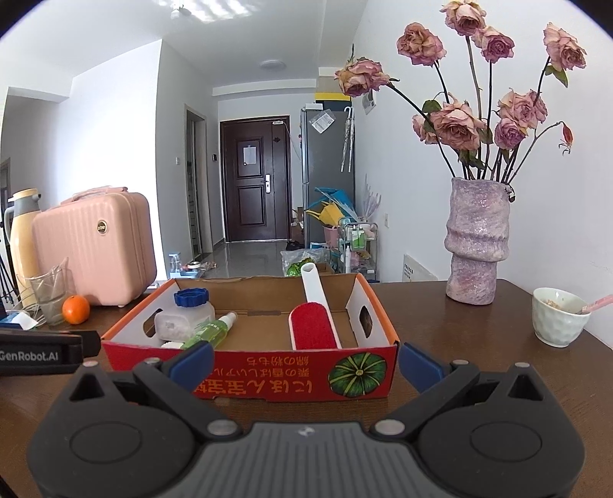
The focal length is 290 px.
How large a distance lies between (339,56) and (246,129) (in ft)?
7.01

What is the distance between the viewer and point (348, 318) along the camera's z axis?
0.47 m

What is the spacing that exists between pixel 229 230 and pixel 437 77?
172.48 inches

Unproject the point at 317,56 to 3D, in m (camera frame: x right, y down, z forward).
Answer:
(0.121, -2.831, 2.851)

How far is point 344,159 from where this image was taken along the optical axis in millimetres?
2862

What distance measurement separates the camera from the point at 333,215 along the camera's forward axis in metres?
2.59

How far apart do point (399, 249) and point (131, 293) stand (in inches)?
56.71

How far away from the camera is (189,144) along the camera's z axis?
3323 millimetres

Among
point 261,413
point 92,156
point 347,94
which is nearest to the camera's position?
point 261,413

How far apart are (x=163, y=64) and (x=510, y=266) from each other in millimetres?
3387

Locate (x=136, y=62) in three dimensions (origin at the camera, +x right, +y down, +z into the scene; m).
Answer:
(-1.821, -2.277, 1.957)

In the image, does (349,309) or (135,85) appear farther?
(135,85)

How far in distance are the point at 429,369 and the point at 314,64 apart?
13.998ft

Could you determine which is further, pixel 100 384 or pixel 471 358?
pixel 471 358

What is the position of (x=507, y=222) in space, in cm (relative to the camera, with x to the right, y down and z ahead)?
(37.7, -10.3, 43.5)

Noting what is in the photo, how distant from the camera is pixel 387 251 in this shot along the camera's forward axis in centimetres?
185.5

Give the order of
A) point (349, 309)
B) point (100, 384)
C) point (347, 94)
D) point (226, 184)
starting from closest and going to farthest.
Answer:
point (100, 384) < point (347, 94) < point (349, 309) < point (226, 184)

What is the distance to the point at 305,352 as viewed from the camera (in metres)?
0.26

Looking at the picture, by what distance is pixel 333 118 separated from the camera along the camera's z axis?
2704 mm

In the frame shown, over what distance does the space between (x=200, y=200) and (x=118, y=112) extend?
187.4cm

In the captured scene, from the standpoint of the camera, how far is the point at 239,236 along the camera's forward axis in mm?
4854

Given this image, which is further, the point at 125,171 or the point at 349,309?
the point at 125,171

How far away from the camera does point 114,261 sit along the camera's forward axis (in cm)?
47.1
